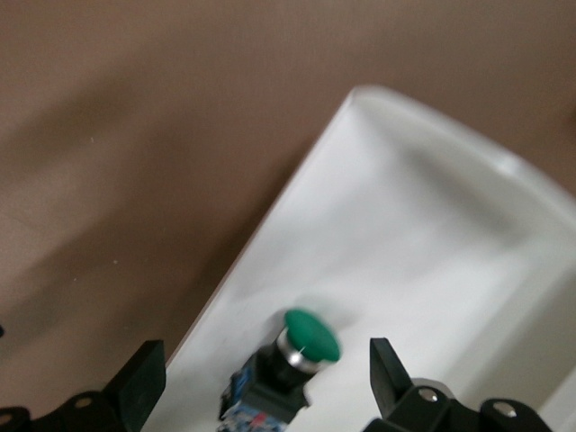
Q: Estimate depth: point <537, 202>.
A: 21.0 centimetres
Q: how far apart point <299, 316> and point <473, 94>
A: 22.5 centimetres
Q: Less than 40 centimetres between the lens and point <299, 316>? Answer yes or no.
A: yes
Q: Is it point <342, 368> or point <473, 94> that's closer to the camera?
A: point <342, 368>
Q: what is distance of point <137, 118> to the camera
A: 25.6 centimetres
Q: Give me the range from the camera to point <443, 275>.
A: 22.2 centimetres
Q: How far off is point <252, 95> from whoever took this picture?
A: 26.2 centimetres
